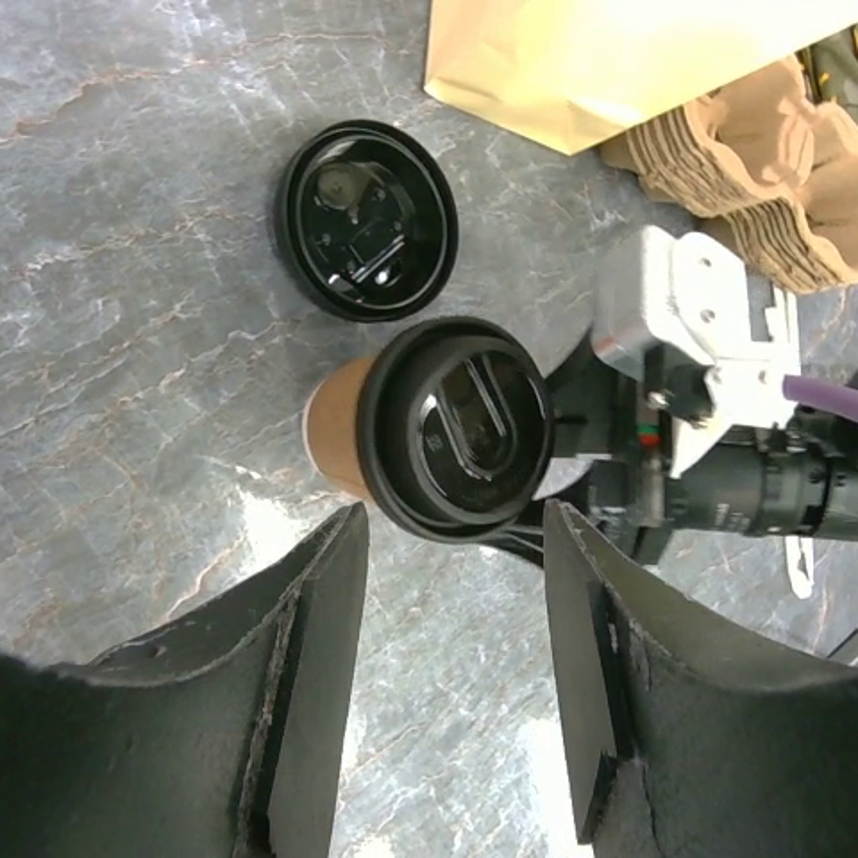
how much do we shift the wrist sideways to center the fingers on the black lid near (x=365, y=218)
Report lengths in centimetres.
Close to 4.3 cm left.
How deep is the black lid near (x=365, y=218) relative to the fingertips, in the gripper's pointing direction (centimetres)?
About 20.9 cm, forward only.
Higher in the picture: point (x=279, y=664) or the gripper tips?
The gripper tips are higher in the picture.
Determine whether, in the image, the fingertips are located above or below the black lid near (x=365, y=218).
The fingertips appear below the black lid near (x=365, y=218) in the image.
